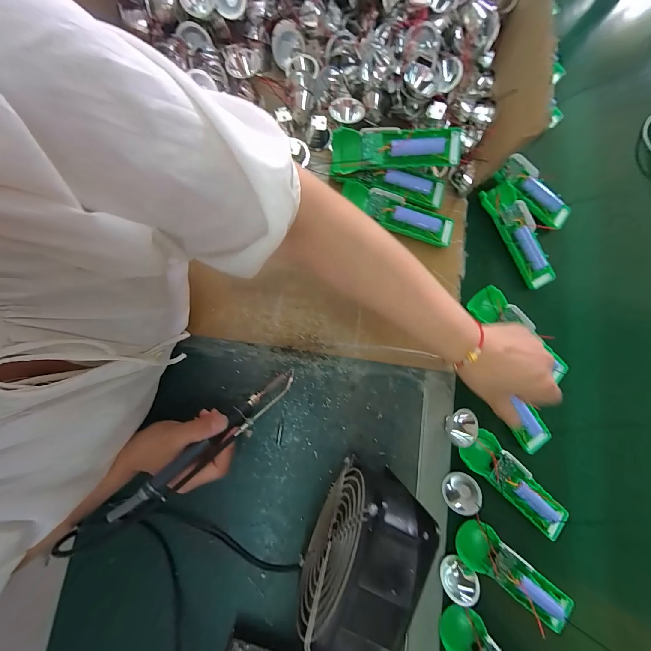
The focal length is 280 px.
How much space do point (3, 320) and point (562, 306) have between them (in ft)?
3.096

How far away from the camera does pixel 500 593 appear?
0.672m

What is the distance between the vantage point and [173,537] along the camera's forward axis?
0.320m

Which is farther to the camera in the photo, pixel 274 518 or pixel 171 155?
pixel 274 518

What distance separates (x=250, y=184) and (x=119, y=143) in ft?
0.211

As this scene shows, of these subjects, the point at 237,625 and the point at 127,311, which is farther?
the point at 237,625

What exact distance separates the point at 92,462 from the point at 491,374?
0.363 metres

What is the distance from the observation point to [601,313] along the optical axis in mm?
646

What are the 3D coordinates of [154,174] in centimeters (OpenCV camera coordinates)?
(-9.0, -7.9, 14.8)

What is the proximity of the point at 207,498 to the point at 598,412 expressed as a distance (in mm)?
797

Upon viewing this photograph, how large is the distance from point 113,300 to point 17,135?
12.7 cm

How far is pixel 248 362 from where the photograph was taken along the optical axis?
362 mm

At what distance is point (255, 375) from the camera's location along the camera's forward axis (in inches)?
14.22

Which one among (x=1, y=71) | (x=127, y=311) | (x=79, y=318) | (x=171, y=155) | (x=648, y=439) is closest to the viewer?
(x=1, y=71)

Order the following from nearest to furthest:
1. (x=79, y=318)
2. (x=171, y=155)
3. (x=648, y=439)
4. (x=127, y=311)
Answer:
(x=171, y=155), (x=79, y=318), (x=127, y=311), (x=648, y=439)

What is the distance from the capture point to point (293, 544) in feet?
1.100

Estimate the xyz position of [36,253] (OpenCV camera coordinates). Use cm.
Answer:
(-14.5, -3.6, 14.1)

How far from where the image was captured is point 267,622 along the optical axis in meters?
0.313

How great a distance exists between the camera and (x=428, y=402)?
0.375 m

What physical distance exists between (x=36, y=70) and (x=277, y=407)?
0.325 meters

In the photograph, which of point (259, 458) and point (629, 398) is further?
point (629, 398)

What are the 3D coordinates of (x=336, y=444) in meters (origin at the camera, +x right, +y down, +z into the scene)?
(0.014, 0.151, 0.358)

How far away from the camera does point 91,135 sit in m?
0.126
